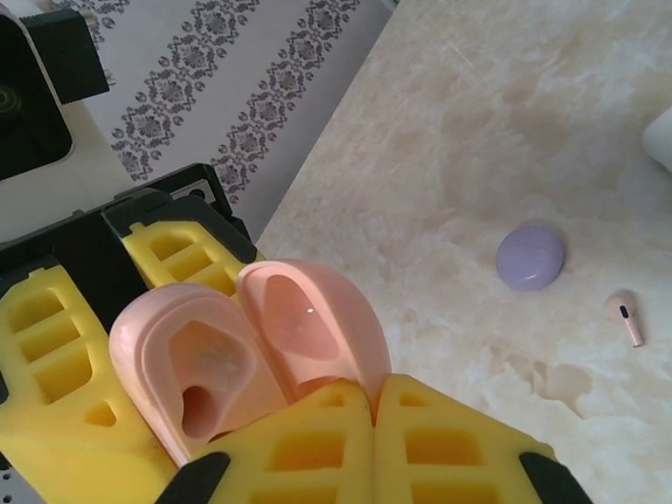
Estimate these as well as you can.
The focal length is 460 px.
Projected onto the approach axis, the distance from the fingertips to the lilac oval case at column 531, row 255 comes to 21.3 centimetres.
The lateral offset of the lilac oval case from the gripper fingertips is 11.1 centimetres to the right.
Measured left/right from the fingertips, the pale pink earbud sits 14.8 centimetres to the right.
For the fingertips to be even with the pale pink earbud, the arm must advance 15.6 centimetres.
